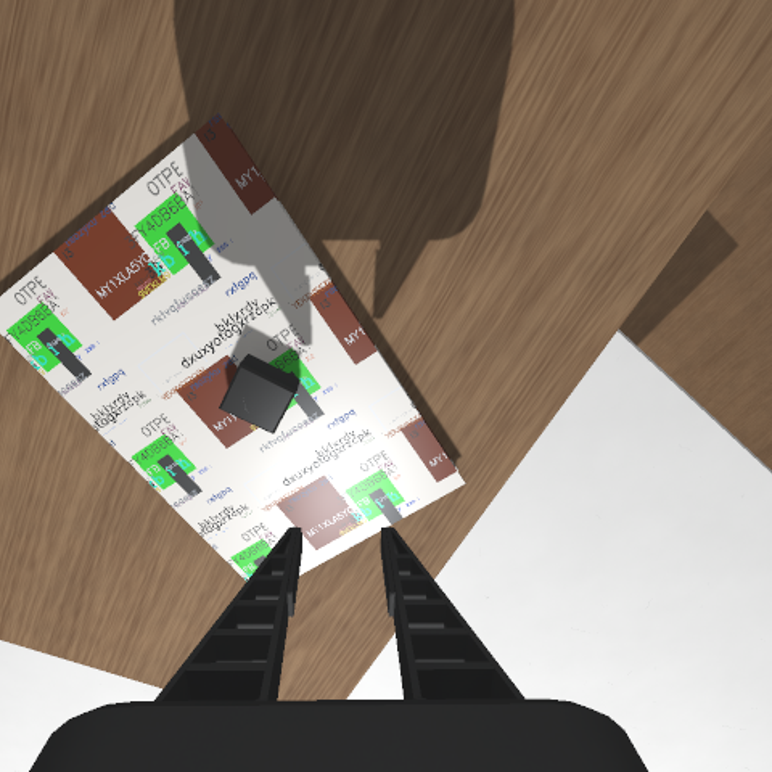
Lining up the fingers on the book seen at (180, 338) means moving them 9 centimetres to the left and 6 centimetres up.
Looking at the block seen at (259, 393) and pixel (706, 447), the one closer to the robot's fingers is the block seen at (259, 393).
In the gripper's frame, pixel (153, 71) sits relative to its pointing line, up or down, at 19 centimetres up.
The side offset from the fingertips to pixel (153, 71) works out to 9 centimetres to the left.
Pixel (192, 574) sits 19 centimetres from the gripper's fingertips.
